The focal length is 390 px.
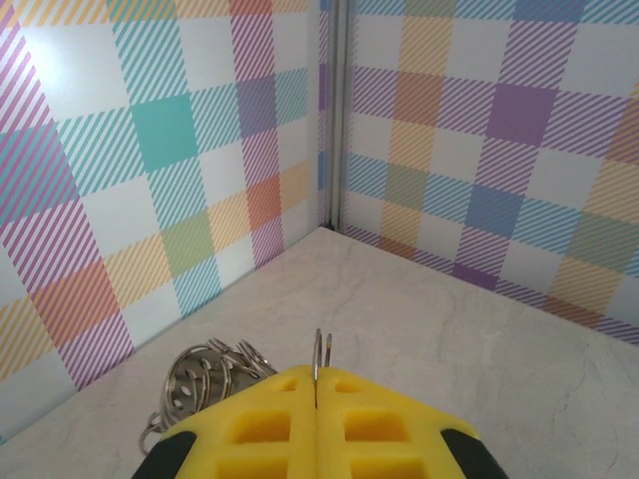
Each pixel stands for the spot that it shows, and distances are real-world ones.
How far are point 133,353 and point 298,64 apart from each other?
549mm

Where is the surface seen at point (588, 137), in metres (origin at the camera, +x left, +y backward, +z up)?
(-0.413, -0.583, 0.156)

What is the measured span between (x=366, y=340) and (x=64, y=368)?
0.420 meters

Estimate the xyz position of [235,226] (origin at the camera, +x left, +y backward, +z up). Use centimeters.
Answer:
(13.8, -68.9, 2.6)

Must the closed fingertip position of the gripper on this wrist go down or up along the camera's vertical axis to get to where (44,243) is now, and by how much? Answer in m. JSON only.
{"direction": "up", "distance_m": 0.032}

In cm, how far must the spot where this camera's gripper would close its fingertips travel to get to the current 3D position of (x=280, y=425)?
2.2

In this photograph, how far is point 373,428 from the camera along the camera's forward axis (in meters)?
0.073

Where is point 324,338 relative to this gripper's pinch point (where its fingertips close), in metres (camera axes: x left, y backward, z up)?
(-0.017, -0.517, -0.117)

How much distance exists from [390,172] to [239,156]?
32.8 centimetres

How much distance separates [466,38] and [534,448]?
594 millimetres

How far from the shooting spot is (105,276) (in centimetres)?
51.5

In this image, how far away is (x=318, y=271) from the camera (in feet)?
2.477

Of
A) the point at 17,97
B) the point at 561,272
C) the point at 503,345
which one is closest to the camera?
the point at 17,97

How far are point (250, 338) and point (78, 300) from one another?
0.243m

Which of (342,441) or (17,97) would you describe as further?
(17,97)

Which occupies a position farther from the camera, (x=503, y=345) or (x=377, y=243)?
(x=377, y=243)

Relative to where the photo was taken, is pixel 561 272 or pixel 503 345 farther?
pixel 561 272

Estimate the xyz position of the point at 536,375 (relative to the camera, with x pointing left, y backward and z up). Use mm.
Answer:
(-314, -548, -191)

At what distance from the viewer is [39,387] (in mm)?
487

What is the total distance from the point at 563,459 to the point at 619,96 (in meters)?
0.484

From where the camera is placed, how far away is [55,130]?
41.3 cm

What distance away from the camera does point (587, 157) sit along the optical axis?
59.4 centimetres

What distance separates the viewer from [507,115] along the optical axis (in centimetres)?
63.6

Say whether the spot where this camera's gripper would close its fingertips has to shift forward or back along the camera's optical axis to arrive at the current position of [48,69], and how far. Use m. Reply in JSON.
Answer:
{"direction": "forward", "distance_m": 0.298}

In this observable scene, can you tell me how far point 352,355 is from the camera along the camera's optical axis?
1.901 feet

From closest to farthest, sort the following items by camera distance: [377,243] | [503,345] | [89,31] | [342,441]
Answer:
[342,441] < [89,31] < [503,345] < [377,243]

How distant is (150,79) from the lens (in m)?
0.479
